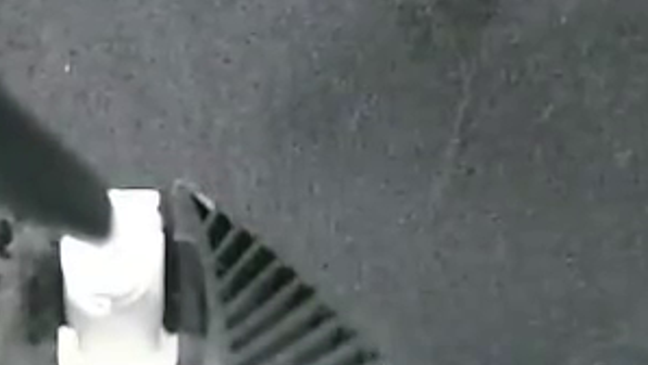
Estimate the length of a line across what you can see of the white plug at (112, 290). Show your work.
Actual size ≈ 1.2 cm
Opposite edges: (64, 290), (164, 290)
Apparent size = 164 - 64 = 100 px
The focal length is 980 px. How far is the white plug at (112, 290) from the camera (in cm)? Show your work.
Depth = focal length * actual size / apparent size = 980 * 1.2 / 100 = 11.8 cm
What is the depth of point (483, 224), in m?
0.173
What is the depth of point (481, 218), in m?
0.174
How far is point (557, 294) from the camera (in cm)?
16.9
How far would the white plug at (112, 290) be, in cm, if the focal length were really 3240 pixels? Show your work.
Depth = focal length * actual size / apparent size = 3240 * 1.2 / 100 = 38.9 cm
